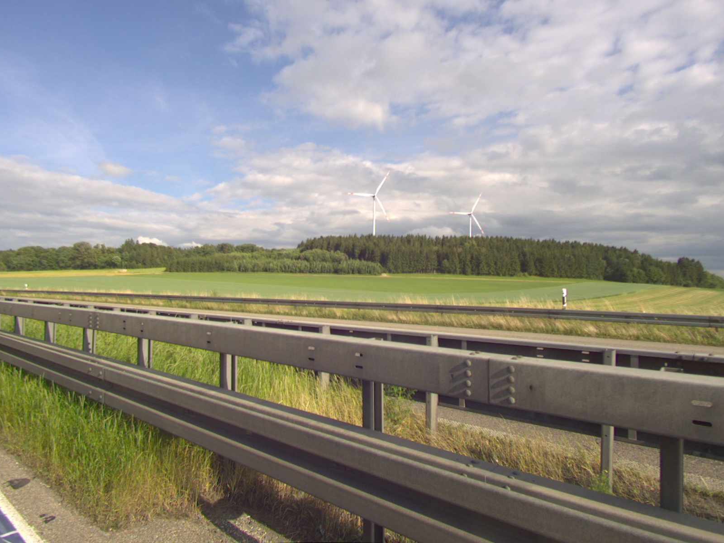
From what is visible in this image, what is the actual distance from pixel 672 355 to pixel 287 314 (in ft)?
51.7

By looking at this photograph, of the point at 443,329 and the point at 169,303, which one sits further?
the point at 169,303

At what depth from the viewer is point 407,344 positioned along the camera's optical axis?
11.8 metres

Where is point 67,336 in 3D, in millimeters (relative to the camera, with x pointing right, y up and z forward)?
(-4368, -944, 6398)

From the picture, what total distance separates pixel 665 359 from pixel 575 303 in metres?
6.07

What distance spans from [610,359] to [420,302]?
32.0 ft

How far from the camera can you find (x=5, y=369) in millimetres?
5339

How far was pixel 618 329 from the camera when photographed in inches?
546

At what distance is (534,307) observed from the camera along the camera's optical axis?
1603 cm

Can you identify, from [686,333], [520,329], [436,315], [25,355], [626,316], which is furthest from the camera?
[436,315]

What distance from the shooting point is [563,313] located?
1483 centimetres

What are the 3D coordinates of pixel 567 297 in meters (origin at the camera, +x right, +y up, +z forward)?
(6.46, -0.81, 14.76)

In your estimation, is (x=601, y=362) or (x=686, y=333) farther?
(x=686, y=333)

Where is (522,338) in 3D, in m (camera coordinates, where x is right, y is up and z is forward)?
(4.42, -1.80, 12.87)

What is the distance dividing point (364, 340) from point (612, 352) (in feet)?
19.2

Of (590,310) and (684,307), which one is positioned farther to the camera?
(590,310)

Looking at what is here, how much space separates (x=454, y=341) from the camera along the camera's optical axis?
1224 centimetres

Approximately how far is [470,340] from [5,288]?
66.7m

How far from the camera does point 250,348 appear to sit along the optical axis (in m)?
11.2

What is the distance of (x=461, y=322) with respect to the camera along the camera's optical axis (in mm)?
16677

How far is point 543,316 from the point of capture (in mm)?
15104

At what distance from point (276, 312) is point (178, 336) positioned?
363 inches

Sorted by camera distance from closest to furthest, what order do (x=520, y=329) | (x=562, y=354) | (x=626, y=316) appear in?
(x=562, y=354), (x=626, y=316), (x=520, y=329)
